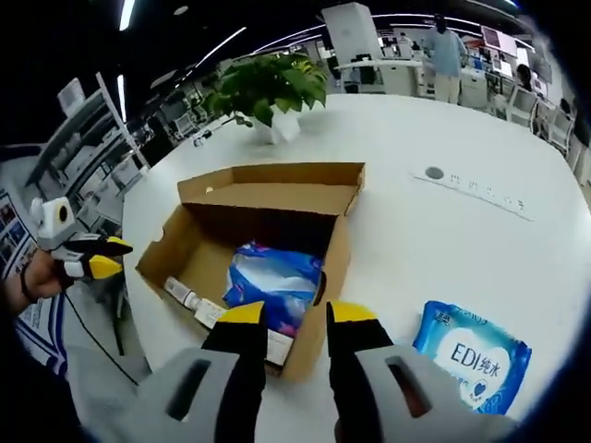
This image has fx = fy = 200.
From where this photo was taken, how far away is the point at (404,180)? 317mm
the depth at the point at (143,317)? 264mm
In the actual world, the point at (143,317) is how far from the point at (224,138)? 848mm
Give the depth of the point at (329,120) relative to the camera. 618mm
So how far away from us is the point at (317,322) in this picture? 146mm
Give me the range from the camera to the point at (224,138). 865mm
Who is nearer to the camera, the point at (162,235) or the point at (297,130)? the point at (162,235)
